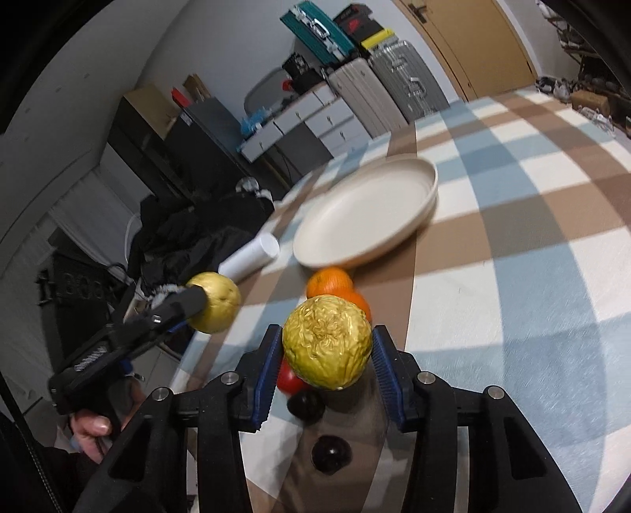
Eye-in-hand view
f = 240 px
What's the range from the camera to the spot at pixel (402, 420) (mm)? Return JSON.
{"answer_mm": 61}
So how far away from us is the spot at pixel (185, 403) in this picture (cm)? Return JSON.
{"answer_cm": 6.4}
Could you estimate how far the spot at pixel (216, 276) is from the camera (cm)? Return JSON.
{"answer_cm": 17.5}
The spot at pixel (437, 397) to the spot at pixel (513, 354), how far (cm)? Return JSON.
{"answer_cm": 8.4}
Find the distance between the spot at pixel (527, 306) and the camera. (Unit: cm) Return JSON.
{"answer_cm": 11.3}
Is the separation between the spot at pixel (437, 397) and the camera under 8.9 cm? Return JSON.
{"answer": true}
